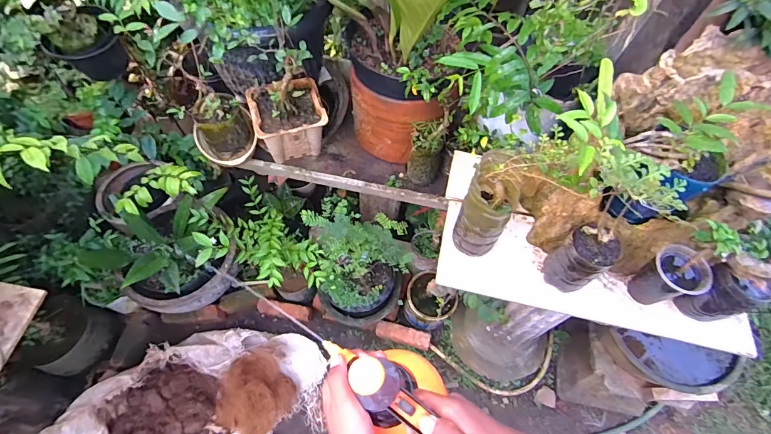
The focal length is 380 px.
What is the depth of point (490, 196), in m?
0.643
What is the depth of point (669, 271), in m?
0.659
